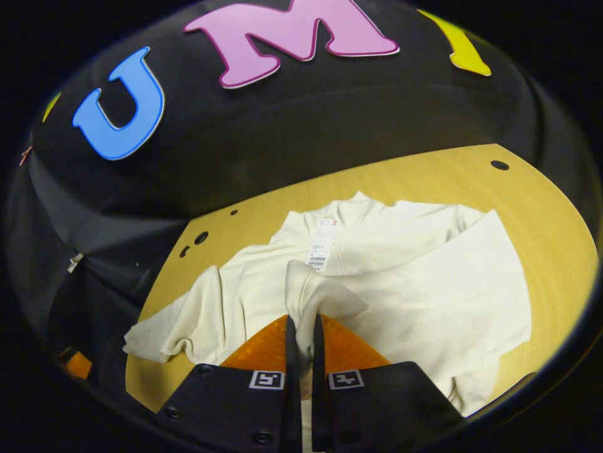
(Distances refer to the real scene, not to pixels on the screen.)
The direct distance between the spot at (233, 185) and the spot at (308, 116) works out to 28.6cm.
The depth at the spot at (215, 260) is 43.2cm.
Comparing the spot at (308, 116) and the spot at (199, 272), the more distant object is the spot at (199, 272).
The spot at (263, 270) is at a depth of 34.4cm.
The spot at (338, 132) sits 40.9cm from the camera.
The direct distance between the spot at (215, 260) and the spot at (199, 272) works out to 5.3cm.
The spot at (421, 189) lies at roughly 36.3cm from the camera.
